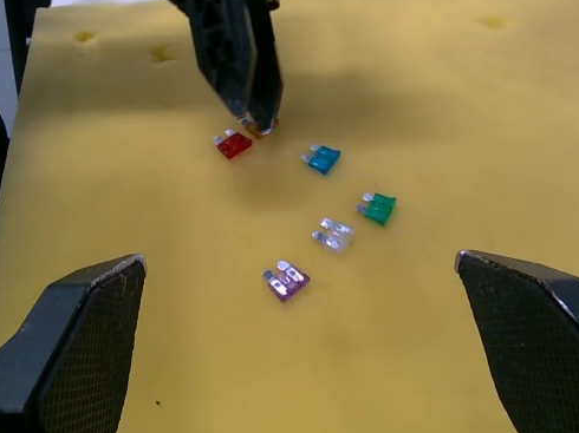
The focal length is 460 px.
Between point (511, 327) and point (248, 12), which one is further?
point (248, 12)

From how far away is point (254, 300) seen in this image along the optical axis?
227 millimetres

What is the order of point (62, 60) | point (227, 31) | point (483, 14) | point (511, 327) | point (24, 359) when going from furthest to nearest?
point (483, 14) > point (62, 60) > point (227, 31) > point (511, 327) > point (24, 359)

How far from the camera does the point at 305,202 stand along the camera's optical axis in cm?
26.2

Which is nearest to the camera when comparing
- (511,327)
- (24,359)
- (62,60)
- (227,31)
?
(24,359)

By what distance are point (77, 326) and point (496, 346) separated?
7.6cm

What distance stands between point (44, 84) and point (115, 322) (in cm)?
27.9

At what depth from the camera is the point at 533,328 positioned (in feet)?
0.26

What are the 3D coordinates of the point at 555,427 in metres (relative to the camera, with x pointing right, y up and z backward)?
(0.041, -0.032, -0.073)

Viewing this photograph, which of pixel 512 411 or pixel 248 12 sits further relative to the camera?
pixel 248 12

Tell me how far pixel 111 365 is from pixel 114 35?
31.5 centimetres

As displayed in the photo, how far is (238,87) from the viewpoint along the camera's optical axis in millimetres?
234

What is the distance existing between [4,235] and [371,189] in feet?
0.66

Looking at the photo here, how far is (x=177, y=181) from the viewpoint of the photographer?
0.861 feet

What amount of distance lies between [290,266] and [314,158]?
0.07m

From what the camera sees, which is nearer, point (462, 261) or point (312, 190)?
point (462, 261)

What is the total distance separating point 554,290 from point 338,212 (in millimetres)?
186

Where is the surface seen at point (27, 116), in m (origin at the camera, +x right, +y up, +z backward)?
(-0.165, 0.064, -0.286)

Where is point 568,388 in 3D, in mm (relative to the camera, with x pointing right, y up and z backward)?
(41, -25, -70)

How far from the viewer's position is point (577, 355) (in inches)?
2.68

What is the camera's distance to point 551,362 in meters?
0.07

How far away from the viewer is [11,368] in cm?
5.8

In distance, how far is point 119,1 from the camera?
0.37m
